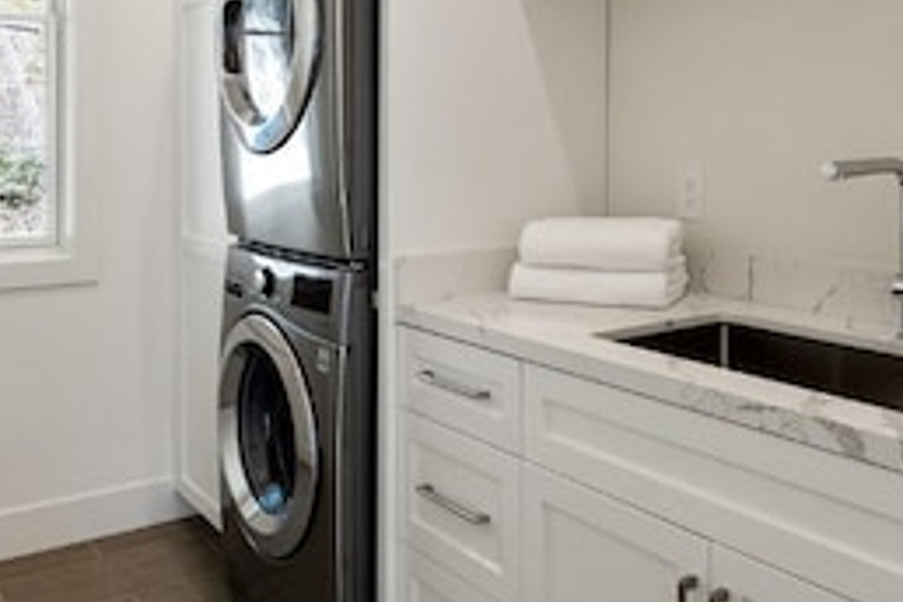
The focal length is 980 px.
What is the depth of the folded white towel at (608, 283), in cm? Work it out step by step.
Edge pixels: (507, 284), (688, 288)
Real size ≈ 36.5 cm
Size in the image = √((688 − 507)² + (288 − 284)²) = 181 px
Depth = focal length × real size / size in the image = 980 × 36.5 / 181 = 197.6 cm
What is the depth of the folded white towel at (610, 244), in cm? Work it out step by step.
Edge pixels: (517, 245), (683, 245)
Real size ≈ 33.7 cm
Size in the image = 683 − 517 = 166 px
Depth = focal length × real size / size in the image = 980 × 33.7 / 166 = 199.0 cm
